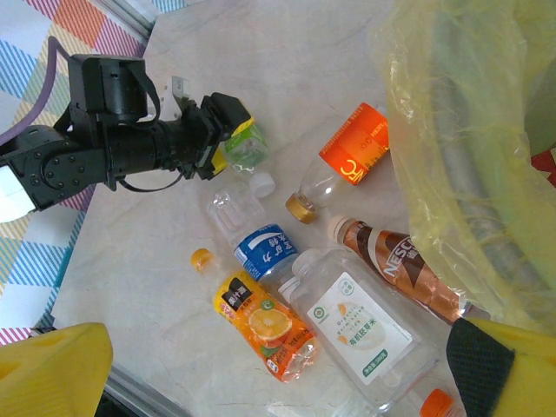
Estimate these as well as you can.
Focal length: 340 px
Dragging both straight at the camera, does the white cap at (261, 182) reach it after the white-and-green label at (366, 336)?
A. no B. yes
B
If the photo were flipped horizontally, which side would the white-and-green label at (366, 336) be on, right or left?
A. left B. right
A
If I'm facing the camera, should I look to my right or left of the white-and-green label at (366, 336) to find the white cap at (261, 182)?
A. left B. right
B
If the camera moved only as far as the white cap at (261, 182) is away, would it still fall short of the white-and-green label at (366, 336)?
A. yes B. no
B
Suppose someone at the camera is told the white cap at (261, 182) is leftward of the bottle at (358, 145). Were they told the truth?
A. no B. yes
B
